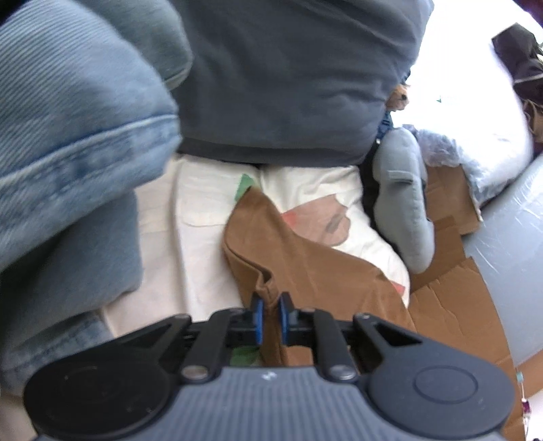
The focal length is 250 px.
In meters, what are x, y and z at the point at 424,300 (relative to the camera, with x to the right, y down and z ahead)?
(0.407, 0.165, 0.545)

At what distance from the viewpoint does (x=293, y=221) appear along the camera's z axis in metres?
0.325

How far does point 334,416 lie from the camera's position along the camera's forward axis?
0.041 meters

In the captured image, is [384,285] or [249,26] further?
[384,285]

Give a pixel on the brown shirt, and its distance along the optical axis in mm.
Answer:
(305, 268), 257 mm

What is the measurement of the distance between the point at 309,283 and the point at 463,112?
605 millimetres

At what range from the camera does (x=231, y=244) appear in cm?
22.0

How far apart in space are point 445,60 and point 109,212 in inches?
27.79

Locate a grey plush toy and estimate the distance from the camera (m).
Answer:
[404, 204], 0.350 m

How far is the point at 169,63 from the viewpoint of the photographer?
0.349 ft

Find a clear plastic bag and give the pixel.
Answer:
(451, 153)

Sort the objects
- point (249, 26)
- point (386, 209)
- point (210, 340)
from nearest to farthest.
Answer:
point (210, 340) → point (249, 26) → point (386, 209)

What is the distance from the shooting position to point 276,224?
26.7cm

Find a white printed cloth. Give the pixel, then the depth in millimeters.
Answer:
(204, 217), 233 millimeters

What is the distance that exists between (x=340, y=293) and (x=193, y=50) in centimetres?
29.0

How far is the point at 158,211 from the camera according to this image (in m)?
0.200

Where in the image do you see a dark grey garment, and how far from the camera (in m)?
(288, 78), 0.238 m

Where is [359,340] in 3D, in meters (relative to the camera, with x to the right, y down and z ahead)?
(0.034, 0.038, 0.082)

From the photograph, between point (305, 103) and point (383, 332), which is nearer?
point (383, 332)

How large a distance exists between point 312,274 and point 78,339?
22.2 centimetres

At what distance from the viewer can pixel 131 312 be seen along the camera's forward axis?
137mm

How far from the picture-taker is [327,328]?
8.5 centimetres
